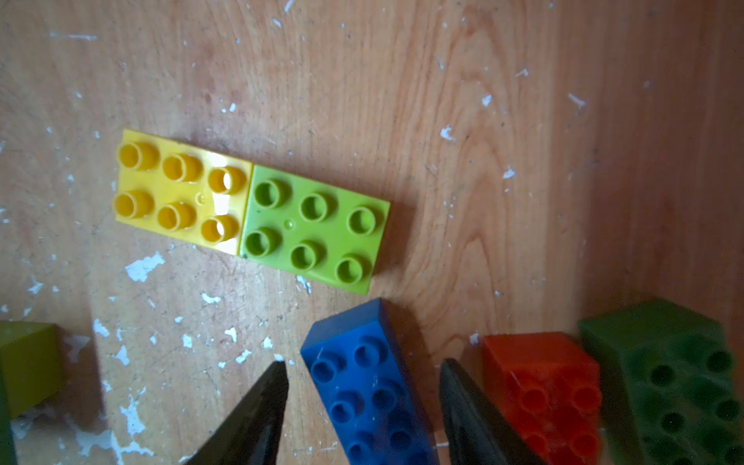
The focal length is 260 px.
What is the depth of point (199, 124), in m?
0.11
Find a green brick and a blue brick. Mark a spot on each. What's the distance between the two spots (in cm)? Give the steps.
Green brick: at (314, 229), depth: about 9.2 cm
Blue brick: at (352, 359), depth: about 9.2 cm
Difference across the image: about 4.5 cm
Depth difference = 9.2 - 9.2 = 0.0 cm
Total distance = sqrt(difference across the image^2 + depth difference^2) = sqrt(4.5^2 + 0.0^2) = 4.5 cm
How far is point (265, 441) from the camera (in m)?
0.07
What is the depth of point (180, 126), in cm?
11.3
